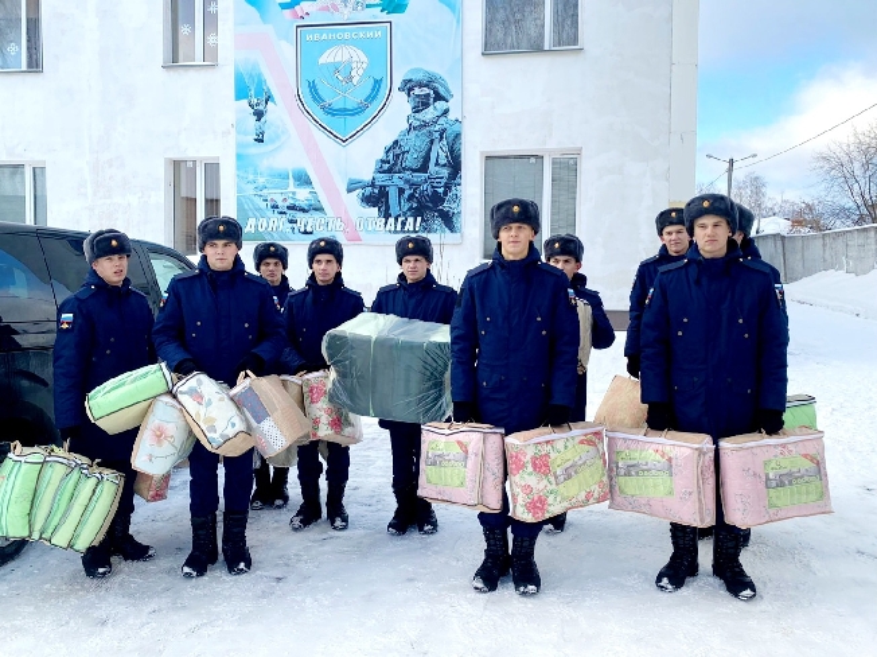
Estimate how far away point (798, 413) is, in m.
3.994
